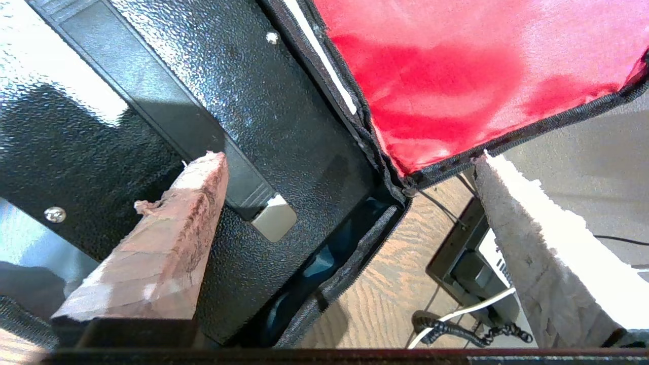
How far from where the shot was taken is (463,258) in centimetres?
50.1

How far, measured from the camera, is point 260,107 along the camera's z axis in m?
0.206

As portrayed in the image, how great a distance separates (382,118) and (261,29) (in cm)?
10.1

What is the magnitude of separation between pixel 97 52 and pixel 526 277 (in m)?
0.198

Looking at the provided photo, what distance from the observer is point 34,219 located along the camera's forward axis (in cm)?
15.5

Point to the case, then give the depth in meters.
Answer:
(263, 116), 0.207 meters

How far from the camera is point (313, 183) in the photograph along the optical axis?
237 millimetres

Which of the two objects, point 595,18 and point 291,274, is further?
point 291,274

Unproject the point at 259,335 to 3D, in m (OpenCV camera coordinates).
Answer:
(-0.047, 0.107, 0.230)

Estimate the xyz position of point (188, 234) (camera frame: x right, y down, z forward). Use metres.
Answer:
(-0.035, 0.013, 0.083)

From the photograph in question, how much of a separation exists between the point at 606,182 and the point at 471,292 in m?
0.238

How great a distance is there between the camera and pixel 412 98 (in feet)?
0.737

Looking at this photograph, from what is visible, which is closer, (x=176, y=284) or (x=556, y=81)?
(x=176, y=284)

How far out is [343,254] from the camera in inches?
9.70

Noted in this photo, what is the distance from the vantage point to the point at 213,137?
0.626ft

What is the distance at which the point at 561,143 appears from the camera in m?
0.363

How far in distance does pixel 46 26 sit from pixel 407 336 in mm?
551

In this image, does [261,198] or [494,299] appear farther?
[494,299]
